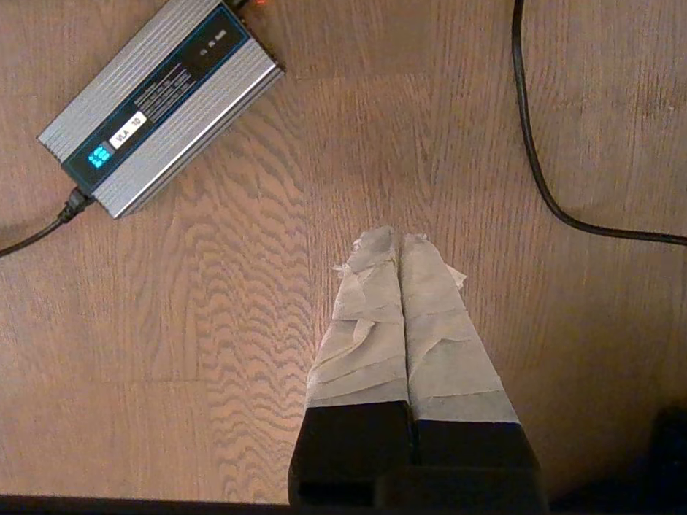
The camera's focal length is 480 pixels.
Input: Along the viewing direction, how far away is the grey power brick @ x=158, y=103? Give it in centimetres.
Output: 44.0 centimetres
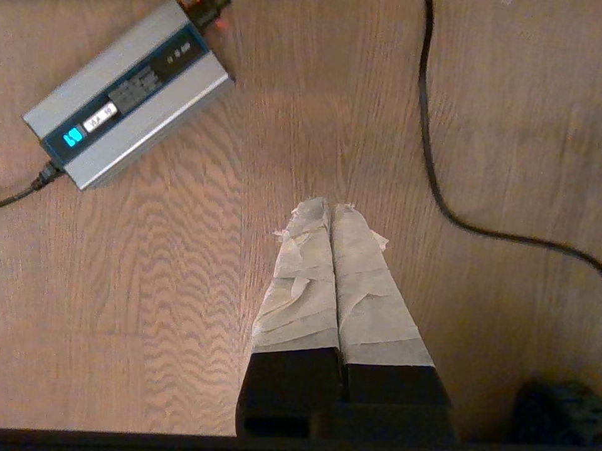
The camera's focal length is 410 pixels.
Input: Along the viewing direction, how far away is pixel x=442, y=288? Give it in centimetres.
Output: 55.7 centimetres
